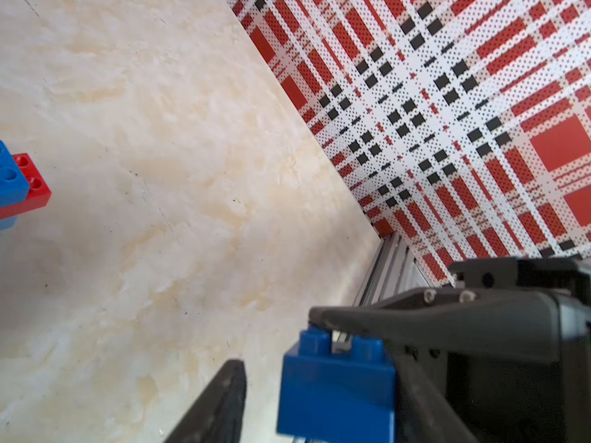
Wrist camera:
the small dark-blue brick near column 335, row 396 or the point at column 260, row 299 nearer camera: The small dark-blue brick near column 335, row 396.
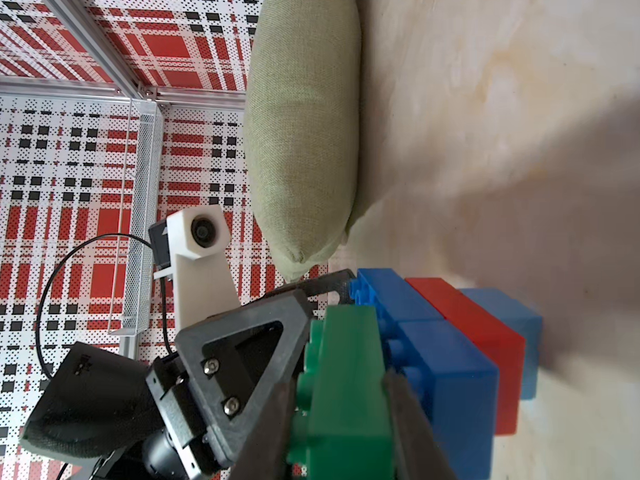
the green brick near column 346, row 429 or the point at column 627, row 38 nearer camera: The green brick near column 346, row 429.
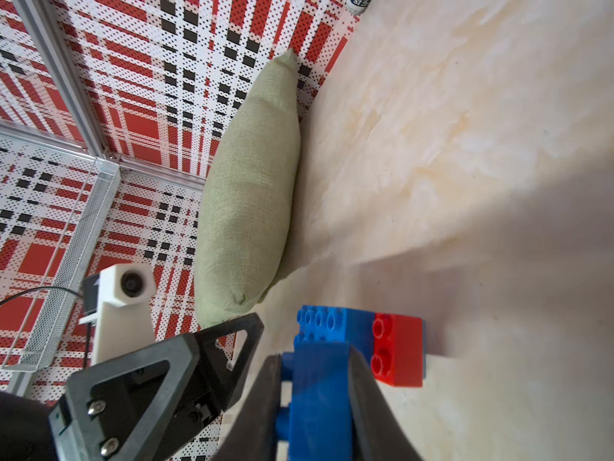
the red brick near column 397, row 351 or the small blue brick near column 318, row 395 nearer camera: The small blue brick.
